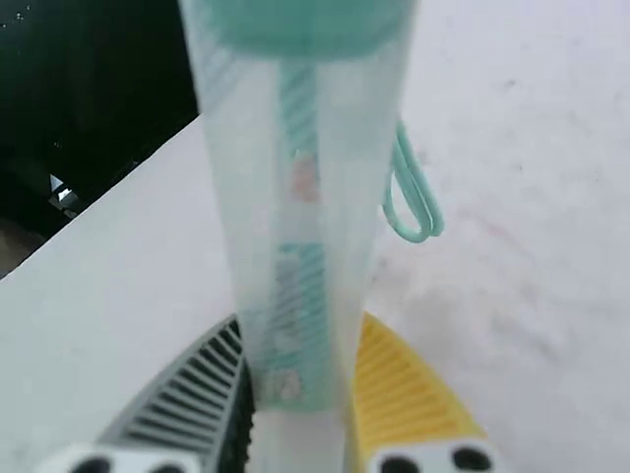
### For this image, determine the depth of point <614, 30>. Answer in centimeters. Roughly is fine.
32

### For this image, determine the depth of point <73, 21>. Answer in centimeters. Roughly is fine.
52

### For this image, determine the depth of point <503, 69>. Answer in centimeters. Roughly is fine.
34

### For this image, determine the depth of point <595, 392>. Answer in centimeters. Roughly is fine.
19

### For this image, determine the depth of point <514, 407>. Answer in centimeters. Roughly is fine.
20

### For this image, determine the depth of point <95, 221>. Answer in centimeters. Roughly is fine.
47

